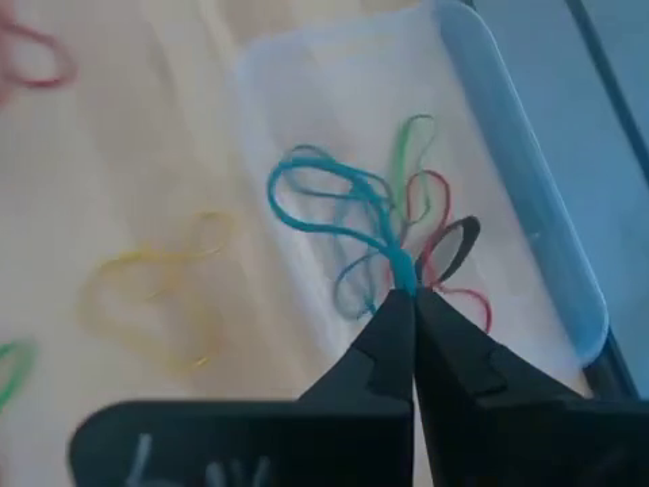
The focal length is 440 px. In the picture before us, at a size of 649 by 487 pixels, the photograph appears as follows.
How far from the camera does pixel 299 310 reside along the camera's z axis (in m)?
0.261

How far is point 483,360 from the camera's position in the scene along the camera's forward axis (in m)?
0.068

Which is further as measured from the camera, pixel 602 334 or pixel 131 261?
pixel 602 334

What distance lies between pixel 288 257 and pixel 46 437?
0.149 m

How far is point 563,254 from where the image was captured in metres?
0.314

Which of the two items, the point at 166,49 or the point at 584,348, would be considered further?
the point at 584,348

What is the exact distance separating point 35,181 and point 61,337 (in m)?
0.081

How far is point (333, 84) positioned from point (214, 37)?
0.256 ft

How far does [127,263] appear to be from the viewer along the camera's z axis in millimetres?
242

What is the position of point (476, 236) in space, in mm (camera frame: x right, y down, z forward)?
(106, -5, 300)

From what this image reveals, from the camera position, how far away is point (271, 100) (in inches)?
10.86

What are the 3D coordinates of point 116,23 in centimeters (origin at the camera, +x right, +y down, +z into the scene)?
(-11.8, -12.6, 25.9)

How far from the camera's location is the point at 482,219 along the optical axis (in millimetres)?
303

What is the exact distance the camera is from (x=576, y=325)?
1.017 feet

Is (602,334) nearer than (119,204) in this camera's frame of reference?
No

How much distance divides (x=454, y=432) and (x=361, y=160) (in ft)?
0.778

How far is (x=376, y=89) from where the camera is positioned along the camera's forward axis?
296 mm
